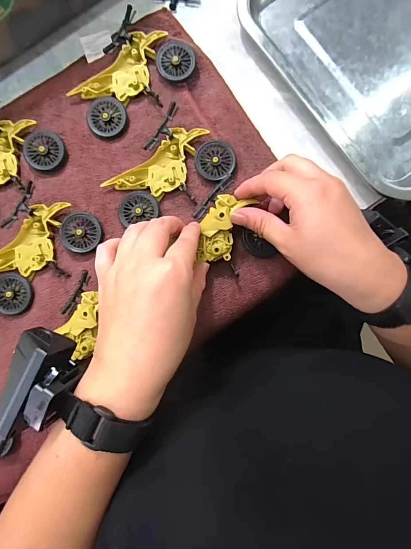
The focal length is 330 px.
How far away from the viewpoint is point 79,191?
319 millimetres

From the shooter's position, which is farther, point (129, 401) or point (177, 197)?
point (177, 197)

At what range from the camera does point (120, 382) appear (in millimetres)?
213

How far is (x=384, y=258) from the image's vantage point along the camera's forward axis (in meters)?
0.241

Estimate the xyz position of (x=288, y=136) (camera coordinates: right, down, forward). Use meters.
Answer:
(0.081, -0.135, 0.328)

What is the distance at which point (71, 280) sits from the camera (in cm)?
31.3

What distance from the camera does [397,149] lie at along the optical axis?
1.046 ft

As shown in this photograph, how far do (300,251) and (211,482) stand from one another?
0.163 metres

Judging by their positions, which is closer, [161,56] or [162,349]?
[162,349]

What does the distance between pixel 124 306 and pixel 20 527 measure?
16.7 cm

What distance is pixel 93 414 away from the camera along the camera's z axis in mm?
211

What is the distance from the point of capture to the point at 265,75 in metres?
0.331

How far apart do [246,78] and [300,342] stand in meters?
0.304

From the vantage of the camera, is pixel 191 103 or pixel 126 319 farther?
pixel 191 103

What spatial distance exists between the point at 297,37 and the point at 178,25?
11.8cm

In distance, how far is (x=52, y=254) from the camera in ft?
1.018

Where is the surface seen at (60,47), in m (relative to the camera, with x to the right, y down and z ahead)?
(-0.146, -0.229, 0.338)

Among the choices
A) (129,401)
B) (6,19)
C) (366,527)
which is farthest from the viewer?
(6,19)

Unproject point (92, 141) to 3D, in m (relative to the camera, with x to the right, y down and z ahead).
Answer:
(-0.109, -0.128, 0.323)

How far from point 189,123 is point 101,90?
9.0cm

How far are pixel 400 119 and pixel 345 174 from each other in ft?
0.245

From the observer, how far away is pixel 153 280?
0.715 ft

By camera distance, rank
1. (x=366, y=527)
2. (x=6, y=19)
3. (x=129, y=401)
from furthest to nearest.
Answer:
(x=6, y=19), (x=129, y=401), (x=366, y=527)
